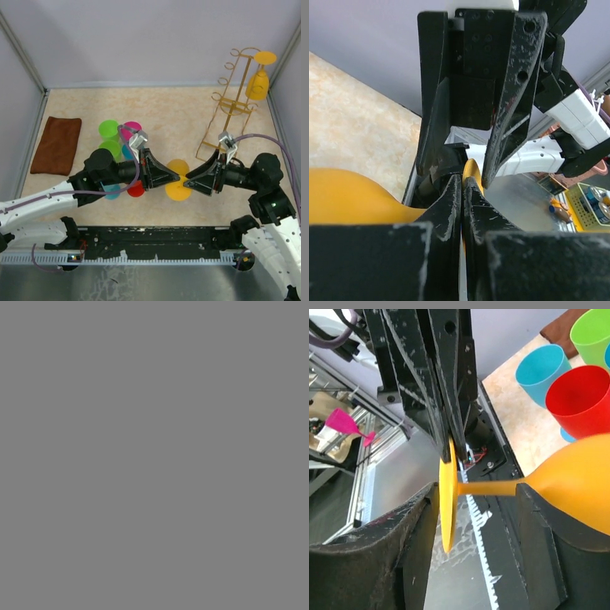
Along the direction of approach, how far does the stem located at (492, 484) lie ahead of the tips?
13 mm

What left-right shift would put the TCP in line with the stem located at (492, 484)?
8 mm to the right

